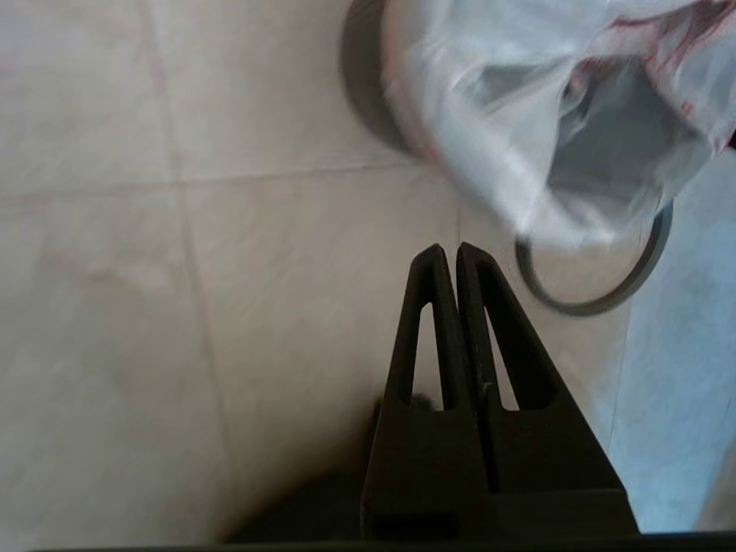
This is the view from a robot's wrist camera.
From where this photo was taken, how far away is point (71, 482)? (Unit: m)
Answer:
0.573 m.
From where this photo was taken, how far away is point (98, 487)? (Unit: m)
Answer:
0.583 m.
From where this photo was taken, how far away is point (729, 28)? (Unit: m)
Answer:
0.312 m.
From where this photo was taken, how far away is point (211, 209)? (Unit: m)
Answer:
0.523 m.
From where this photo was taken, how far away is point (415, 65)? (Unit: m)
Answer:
0.271 m.
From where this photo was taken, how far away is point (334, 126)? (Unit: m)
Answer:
0.530 m.
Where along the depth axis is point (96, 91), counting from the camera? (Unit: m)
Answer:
0.469 m.
